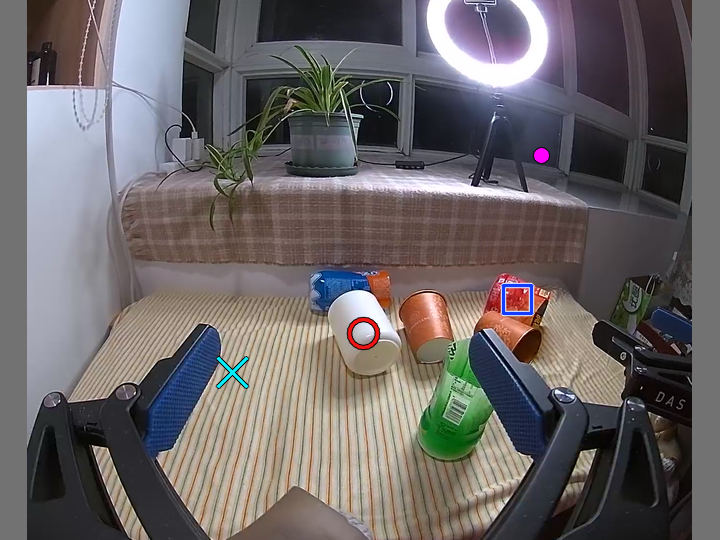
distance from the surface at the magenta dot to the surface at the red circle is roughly 1485 mm
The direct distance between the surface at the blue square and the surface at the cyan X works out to 415 mm.
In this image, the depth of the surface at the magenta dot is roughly 1281 mm.
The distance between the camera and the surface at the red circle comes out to 343 mm.
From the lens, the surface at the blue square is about 413 mm away.
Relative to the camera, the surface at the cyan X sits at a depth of 347 mm.
